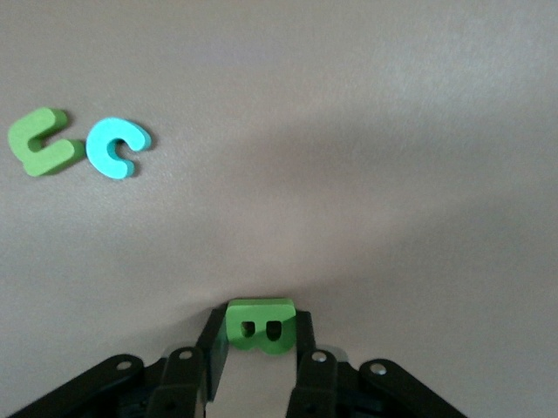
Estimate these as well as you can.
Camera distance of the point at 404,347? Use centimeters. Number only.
17

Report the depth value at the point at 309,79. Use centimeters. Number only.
15

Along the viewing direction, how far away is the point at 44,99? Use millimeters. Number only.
145

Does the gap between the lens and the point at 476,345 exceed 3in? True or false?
true

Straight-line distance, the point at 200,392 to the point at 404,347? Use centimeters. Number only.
11

